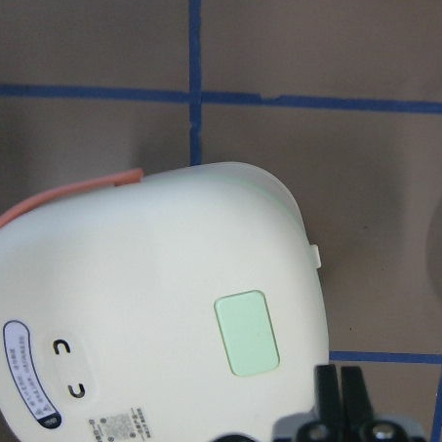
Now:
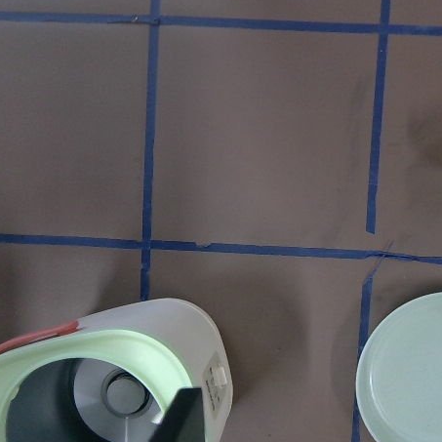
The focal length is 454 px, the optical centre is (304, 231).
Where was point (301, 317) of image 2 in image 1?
[393, 190]
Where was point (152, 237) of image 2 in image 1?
[203, 88]
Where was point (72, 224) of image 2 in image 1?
[95, 69]
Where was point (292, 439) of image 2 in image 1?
[376, 335]
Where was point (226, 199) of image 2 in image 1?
[301, 34]
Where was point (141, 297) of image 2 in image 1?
[192, 162]
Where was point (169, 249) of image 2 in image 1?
[226, 103]
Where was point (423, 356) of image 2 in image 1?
out of view
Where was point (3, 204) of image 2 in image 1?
out of view
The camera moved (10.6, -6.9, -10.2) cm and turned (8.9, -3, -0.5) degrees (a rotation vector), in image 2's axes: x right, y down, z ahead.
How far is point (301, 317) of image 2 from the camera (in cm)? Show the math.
Same point in image 1: (393, 190)
Lens distortion: small
Without the rotation = (393, 190) rotated by (-8.9, 3, 0.5) degrees = (418, 262)
Parallax in x = 418 - 301 = 117 px
Pixels from centre = 418 - 304 = 114 px
Depth = (focal length × move right - pixels from centre × move ahead) / parallax = (454 × 10.6 - 114 × (-10.2)) / 117 = (4812.4 - (-1162.8)) / 117 = 5975.2 / 117 = 51.1 cm
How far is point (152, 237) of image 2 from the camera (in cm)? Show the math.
Same point in image 1: (203, 88)
Lens distortion: small
Without the rotation = (203, 88) rotated by (-8.9, 3, 0.5) degrees = (232, 163)
Parallax in x = 232 - 152 = 80 px
Pixels from centre = 232 - 304 = -72 px
Depth = (focal length × move right - pixels from centre × move ahead) / parallax = (454 × 10.6 - (-72) × (-10.2)) / 80 = (4812.4 - 734.4) / 80 = 4078 / 80 = 51.0 cm
